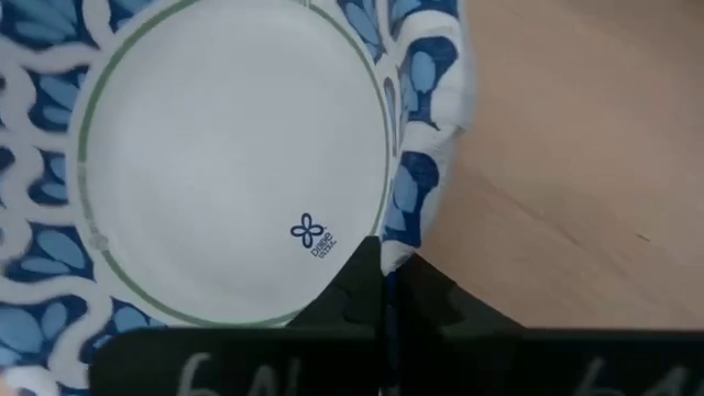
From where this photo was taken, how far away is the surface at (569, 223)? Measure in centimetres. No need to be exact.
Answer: 12 cm from the camera.
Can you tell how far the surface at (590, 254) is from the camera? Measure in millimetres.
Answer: Close to 116 mm.
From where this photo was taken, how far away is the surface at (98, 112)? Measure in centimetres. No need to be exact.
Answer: 15 cm, roughly.
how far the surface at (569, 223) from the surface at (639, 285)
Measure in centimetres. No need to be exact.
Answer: The distance is about 3 cm.
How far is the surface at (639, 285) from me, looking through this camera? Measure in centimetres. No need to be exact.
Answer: Depth: 11 cm.
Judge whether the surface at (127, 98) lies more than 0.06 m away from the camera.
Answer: yes
